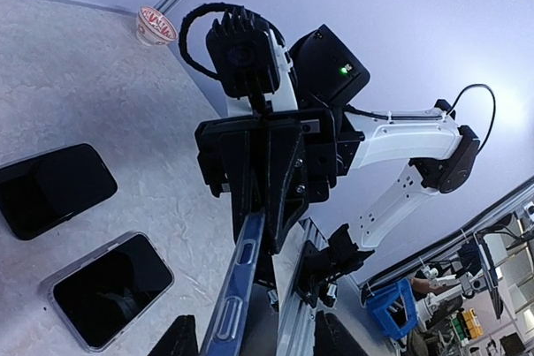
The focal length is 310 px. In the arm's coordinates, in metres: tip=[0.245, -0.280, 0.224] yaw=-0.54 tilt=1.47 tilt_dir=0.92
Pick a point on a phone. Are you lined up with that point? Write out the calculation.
Phone: at (40, 191)
Spot straight below the gripper: below the image
Error right in the image ≈ -0.092 m
Error up in the image ≈ 0.162 m
Image right, in the arm's axes = (cos(yaw), sin(yaw)) = (cos(-0.54), sin(-0.54)) = (0.858, -0.514)
Image up, in the arm's axes = (-sin(yaw), cos(yaw)) = (0.514, 0.858)
Move = error right · image right + error up · image up = -0.092 · (0.858, -0.514) + 0.162 · (0.514, 0.858) = (0.004, 0.186) m
Goal = tip + move = (0.245, -0.280) + (0.004, 0.186) = (0.249, -0.094) m
Distance to move = √(0.004² + 0.186²) = 0.186 m
Lined up (within 0.02 m)? 0.186 ≥ 0.02, so no
